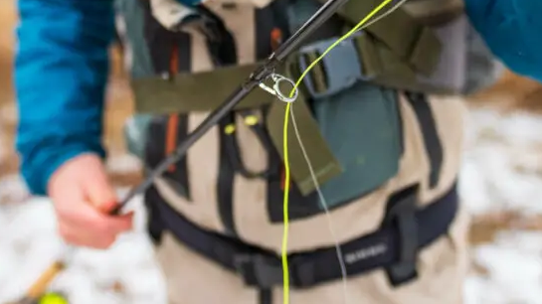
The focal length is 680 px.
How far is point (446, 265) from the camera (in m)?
0.903
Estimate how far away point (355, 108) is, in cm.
78.9
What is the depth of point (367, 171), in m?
0.795
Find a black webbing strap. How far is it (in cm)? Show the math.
Position in the image: (321, 260)
Edges: (156, 242), (447, 232)
Apparent size = √((447 - 156)² + (242 - 232)²) = 291 px
True size ≈ 36.7 cm
Depth = focal length · true size / apparent size = 680 · 36.7 / 291 = 85.8 cm
